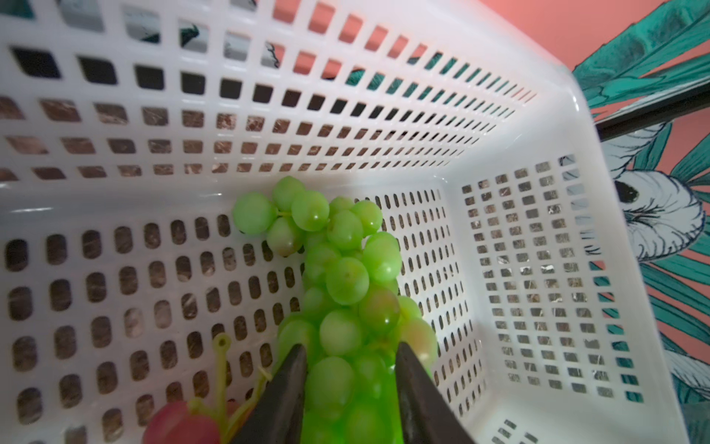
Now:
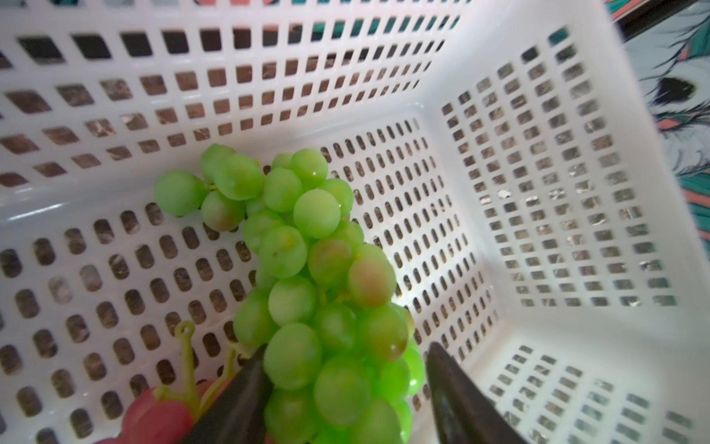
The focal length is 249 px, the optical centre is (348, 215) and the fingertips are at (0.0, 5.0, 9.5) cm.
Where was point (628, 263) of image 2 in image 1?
[606, 357]
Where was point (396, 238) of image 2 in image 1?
[413, 293]
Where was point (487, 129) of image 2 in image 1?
[499, 214]
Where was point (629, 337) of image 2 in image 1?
[602, 423]
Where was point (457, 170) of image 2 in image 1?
[467, 242]
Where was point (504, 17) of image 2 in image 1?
[527, 135]
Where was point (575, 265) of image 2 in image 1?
[560, 349]
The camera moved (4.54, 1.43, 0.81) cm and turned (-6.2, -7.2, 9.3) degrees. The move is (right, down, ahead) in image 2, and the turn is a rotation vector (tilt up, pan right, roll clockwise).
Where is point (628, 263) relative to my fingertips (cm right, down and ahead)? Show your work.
Same point in image 1: (606, 357)
Lens distortion: small
Without the rotation = (606, 357) rotated by (6.2, 7.2, -9.3) degrees = (686, 293)
Shift in x = 686 − 628 = 58 px
Pixels from centre = 686 − 348 = 338 px
Depth = (focal length × move right − pixels from centre × move ahead) ÷ shift = (249 × 4.54 − 338 × 0.81) ÷ 58 = (1130.46 − 273.78) ÷ 58 = 856.68 ÷ 58 = 14.8 cm
Right of the camera ≈ 16.7 cm
Down from the camera ≈ 2.7 cm
Offset = (right, down, depth) − fingertips = (16.7, 2.7, 14.8) − (0.0, 5.0, 9.5) = (16.7, -2.3, 5.3) cm
Between the fingers? no
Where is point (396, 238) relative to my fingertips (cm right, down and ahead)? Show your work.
Same point in image 1: (413, 293)
Lens distortion: small
Without the rotation = (413, 293) rotated by (6.2, 7.2, -9.3) degrees = (455, 253)
Shift in x = 455 − 396 = 59 px
Pixels from centre = 455 − 348 = 107 px
Depth = (focal length × move right − pixels from centre × move ahead) ÷ shift = (249 × 4.54 − 107 × 0.81) ÷ 59 = (1130.46 − 86.67) ÷ 59 = 1043.79 ÷ 59 = 17.7 cm
Right of the camera = (x − centre x) × depth ÷ focal length = (396 − 348) × 17.7 ÷ 249 = 3.4 cm
Down from the camera = (y − centre y) × depth ÷ focal length = (238 − 215) × 17.7 ÷ 249 = 1.6 cm
Offset = (right, down, depth) − fingertips = (3.4, 1.6, 17.7) − (0.0, 5.0, 9.5) = (3.4, -3.4, 8.2) cm
Between the fingers? no
